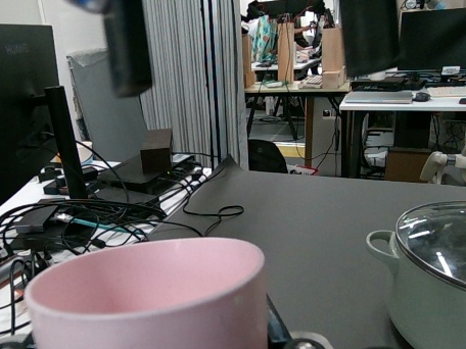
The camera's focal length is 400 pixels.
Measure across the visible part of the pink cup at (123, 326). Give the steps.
Physical size ~ 6.4 cm
Endpoints: (32, 326), (267, 326)
Size in the image = 267 - 32 = 235 px
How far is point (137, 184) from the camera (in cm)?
103.7
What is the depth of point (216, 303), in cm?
9.7
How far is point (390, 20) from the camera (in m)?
0.228
